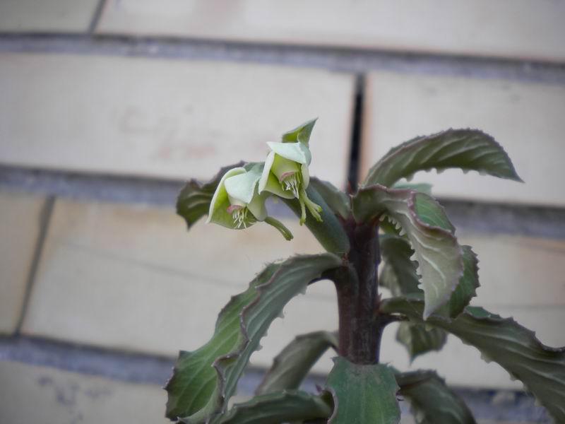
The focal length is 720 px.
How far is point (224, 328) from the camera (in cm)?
23.8
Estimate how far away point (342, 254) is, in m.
0.250
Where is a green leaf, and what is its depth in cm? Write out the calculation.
Location: (443, 156)
Endpoints: (369, 170), (505, 152)
Apparent size = √((505 - 369)² + (170 - 152)²) = 137 px
True size ≈ 4.7 cm
Distance from the camera = focal length × true size / apparent size = 720 × 4.7 / 137 = 24.7 cm
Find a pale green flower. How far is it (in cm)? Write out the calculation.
Location: (241, 201)
Endpoints: (220, 179), (287, 239)
Apparent size = √((287 - 220)² + (239 - 179)²) = 90 px
True size ≈ 2.7 cm
Distance from the camera = focal length × true size / apparent size = 720 × 2.7 / 90 = 21.6 cm
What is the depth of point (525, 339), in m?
0.235
